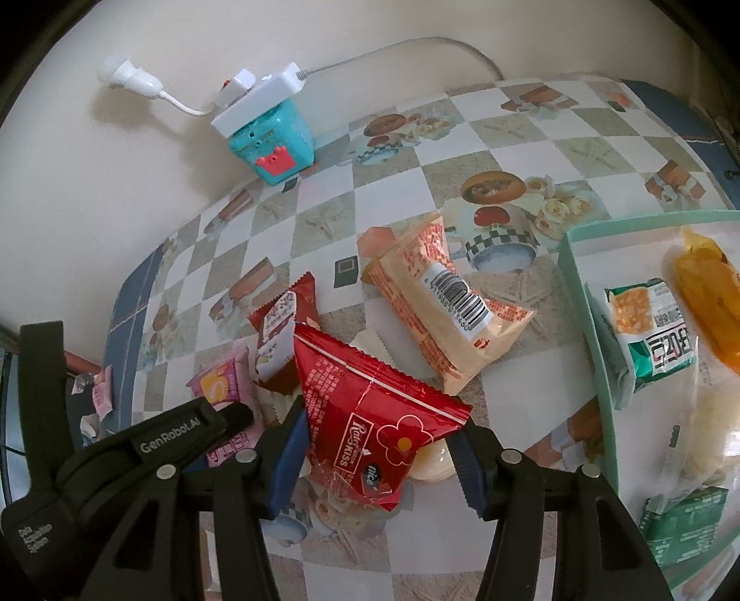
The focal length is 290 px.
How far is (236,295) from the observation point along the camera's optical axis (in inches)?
10.13

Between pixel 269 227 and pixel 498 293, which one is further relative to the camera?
pixel 269 227

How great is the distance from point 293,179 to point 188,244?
0.689 ft

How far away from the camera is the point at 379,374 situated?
9.7cm

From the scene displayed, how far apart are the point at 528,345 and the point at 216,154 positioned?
443 mm

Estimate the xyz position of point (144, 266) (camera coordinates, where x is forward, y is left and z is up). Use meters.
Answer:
(0.444, 0.487, 0.127)

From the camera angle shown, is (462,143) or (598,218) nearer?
(598,218)

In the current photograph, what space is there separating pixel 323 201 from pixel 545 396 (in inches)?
9.82

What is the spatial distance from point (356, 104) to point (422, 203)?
21.1cm

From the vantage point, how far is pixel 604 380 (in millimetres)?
98

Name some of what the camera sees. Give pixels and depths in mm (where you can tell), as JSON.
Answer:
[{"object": "red Rice Kiss packet", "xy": [370, 415], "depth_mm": 94}, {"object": "orange wafer packet", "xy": [444, 314], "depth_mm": 132}, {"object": "green packet", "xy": [653, 328]}, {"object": "white power strip", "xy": [259, 101], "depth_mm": 208}, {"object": "pink packet", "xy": [225, 388], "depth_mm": 175}, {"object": "mint green tray", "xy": [588, 296], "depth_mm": 117}]

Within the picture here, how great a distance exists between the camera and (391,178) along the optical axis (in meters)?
0.233

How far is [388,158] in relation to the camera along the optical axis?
247mm

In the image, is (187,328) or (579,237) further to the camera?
(187,328)

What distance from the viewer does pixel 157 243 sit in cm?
43.1

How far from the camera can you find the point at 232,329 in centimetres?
24.2

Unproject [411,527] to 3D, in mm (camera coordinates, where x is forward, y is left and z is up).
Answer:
(132, -21, -115)

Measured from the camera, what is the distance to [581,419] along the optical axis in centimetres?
11.8
